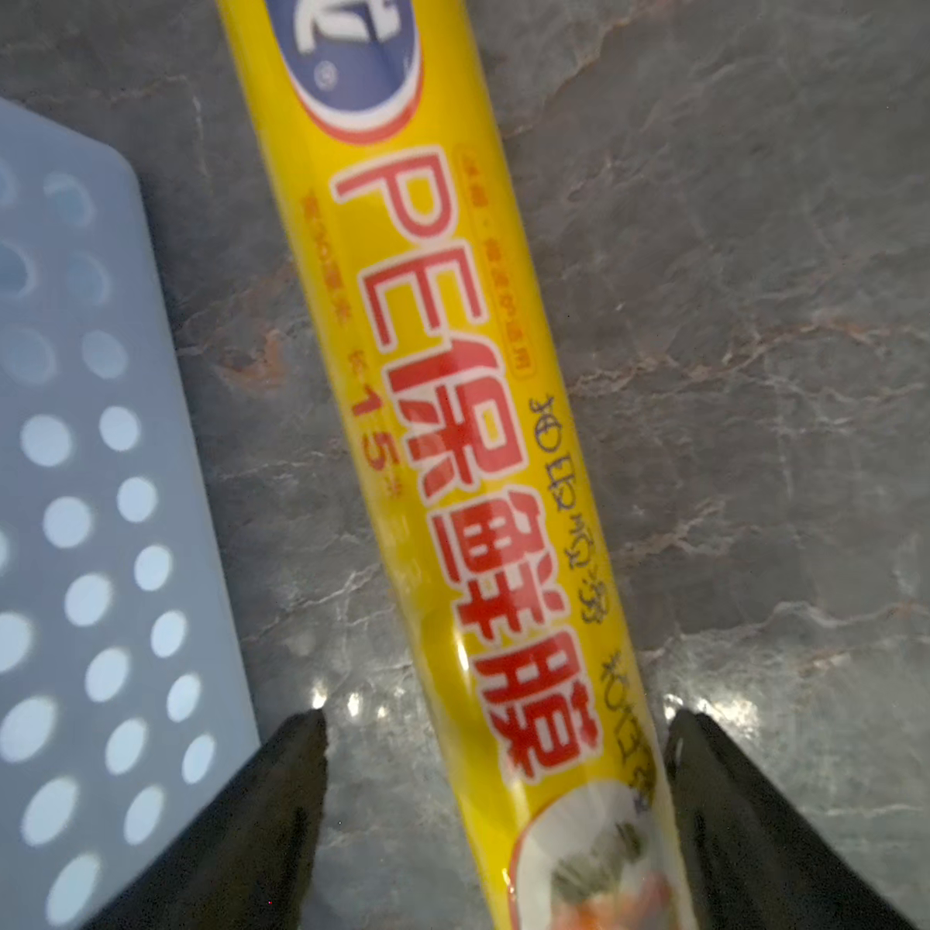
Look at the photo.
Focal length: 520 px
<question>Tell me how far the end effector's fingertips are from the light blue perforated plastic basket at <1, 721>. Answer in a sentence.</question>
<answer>From the end effector fingertips to the light blue perforated plastic basket at <1, 721> it is 3.2 inches.</answer>
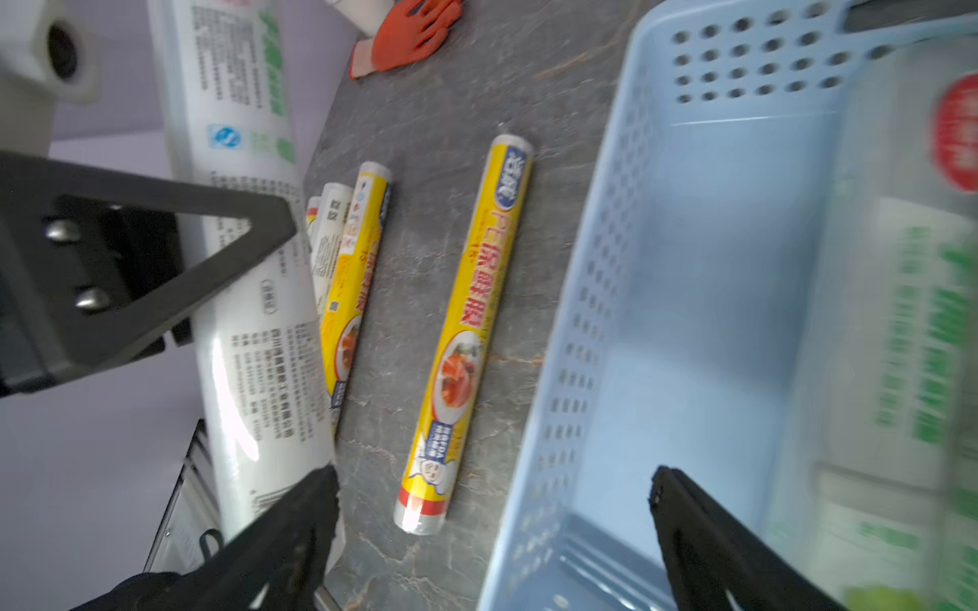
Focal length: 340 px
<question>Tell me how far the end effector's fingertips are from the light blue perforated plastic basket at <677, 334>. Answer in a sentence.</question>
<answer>From the end effector fingertips to the light blue perforated plastic basket at <677, 334> it is 7.0 inches.</answer>
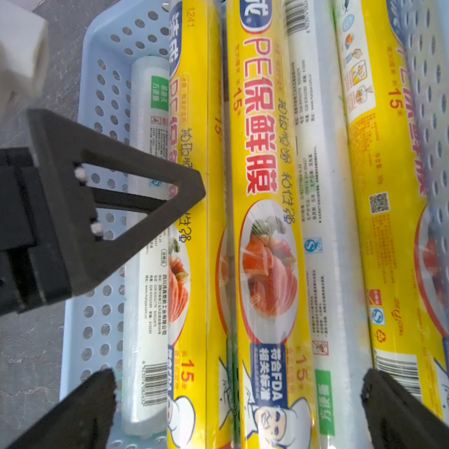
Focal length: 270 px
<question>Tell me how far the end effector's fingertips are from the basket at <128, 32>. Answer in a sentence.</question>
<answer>From the end effector fingertips to the basket at <128, 32> it is 11.1 inches.</answer>
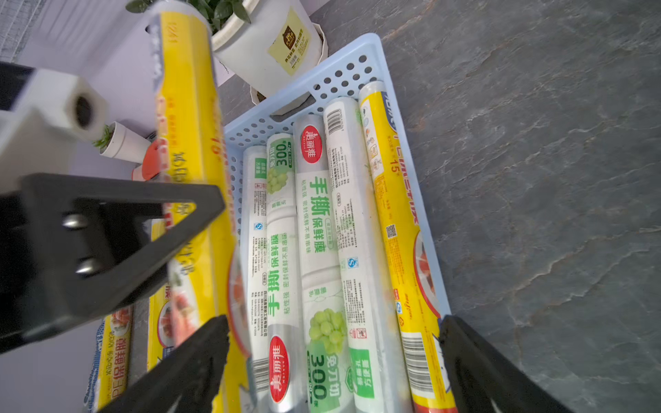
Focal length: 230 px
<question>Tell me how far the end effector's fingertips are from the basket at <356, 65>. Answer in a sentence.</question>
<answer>From the end effector fingertips to the basket at <356, 65> it is 9.7 inches.</answer>
